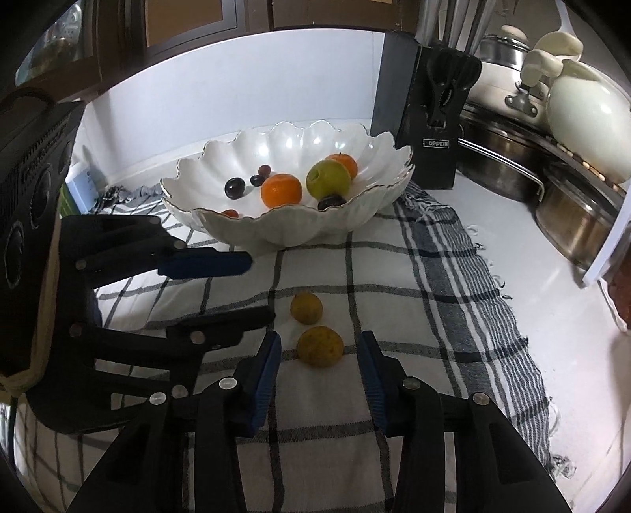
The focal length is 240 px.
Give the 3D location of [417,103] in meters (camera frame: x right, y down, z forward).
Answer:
(0.120, -0.206, 0.229)

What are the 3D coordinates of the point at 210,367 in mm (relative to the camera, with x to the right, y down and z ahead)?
(-75, 66, 148)

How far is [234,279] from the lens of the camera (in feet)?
0.670

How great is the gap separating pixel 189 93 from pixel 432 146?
16.16 inches

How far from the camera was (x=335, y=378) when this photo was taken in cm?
14.2

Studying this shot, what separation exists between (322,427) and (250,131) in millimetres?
393

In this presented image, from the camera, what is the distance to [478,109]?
0.257 meters

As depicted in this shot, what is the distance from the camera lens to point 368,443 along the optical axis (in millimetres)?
111

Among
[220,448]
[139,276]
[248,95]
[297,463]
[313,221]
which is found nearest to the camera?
[220,448]

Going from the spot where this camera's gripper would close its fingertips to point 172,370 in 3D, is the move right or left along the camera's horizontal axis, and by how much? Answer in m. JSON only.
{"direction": "left", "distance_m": 0.064}

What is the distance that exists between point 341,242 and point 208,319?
15.3cm

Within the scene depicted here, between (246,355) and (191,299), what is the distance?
0.078 metres

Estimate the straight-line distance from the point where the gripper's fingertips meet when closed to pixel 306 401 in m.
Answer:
0.042

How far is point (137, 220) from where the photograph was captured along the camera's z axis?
11.8 cm

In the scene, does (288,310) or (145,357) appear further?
(288,310)

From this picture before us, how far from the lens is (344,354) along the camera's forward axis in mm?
153

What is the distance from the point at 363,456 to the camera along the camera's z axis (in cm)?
10.6

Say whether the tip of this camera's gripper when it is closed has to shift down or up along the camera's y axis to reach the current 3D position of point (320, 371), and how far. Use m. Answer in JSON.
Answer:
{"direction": "down", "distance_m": 0.026}

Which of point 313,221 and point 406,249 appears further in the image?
point 406,249

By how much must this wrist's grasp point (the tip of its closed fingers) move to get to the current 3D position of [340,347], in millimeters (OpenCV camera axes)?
(12, 9, 12)

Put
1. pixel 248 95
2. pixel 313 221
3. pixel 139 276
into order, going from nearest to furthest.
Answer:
pixel 313 221 → pixel 139 276 → pixel 248 95

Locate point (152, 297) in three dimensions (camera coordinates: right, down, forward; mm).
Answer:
(-160, 25, 193)

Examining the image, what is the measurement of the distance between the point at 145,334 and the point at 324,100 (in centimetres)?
44.2

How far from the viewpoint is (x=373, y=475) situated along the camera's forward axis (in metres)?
0.097

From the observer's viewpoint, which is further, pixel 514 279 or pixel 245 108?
pixel 245 108

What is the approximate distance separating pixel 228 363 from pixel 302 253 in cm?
11.6

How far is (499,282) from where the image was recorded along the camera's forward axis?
0.178m
